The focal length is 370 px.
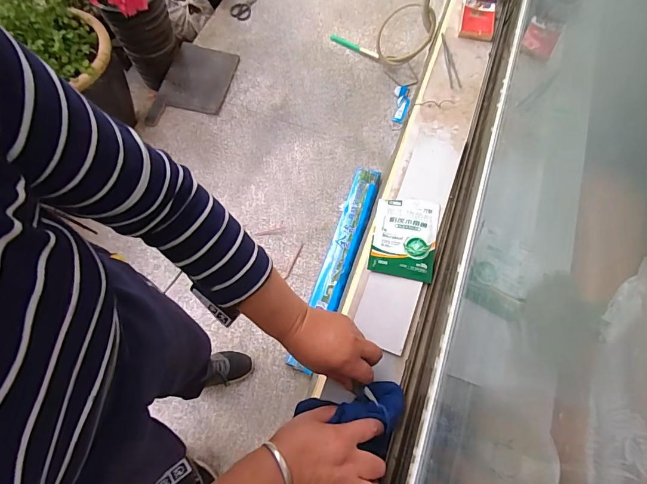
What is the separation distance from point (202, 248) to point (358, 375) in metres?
0.237

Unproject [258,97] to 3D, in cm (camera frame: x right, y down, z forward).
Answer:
(-29.4, -65.0, 167.6)

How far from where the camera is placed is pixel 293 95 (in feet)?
5.499

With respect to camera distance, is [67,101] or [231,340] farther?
[231,340]

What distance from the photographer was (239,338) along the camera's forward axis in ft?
4.220

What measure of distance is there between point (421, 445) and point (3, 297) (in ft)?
1.327

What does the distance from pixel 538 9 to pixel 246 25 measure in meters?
1.461

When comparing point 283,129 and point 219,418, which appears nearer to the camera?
point 219,418

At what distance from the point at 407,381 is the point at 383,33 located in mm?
1831

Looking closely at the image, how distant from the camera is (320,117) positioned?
164.6 centimetres

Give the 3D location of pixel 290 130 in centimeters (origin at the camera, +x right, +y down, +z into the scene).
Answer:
(-14.4, -48.6, 162.0)

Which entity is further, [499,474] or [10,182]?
[499,474]

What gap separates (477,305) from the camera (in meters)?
0.549

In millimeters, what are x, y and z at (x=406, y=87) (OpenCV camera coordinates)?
(376, -705, 1698)

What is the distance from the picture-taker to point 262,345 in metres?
1.283

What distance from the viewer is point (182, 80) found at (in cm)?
166.9

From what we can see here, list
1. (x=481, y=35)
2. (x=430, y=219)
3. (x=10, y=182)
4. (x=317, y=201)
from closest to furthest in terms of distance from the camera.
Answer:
(x=10, y=182), (x=430, y=219), (x=481, y=35), (x=317, y=201)

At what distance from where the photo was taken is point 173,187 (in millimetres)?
368

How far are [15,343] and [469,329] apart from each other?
0.515 metres

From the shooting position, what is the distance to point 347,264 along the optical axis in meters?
1.336

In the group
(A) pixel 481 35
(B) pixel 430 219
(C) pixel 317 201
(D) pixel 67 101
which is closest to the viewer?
(D) pixel 67 101

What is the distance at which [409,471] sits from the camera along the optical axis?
408 mm

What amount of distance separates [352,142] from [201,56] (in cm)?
83.4
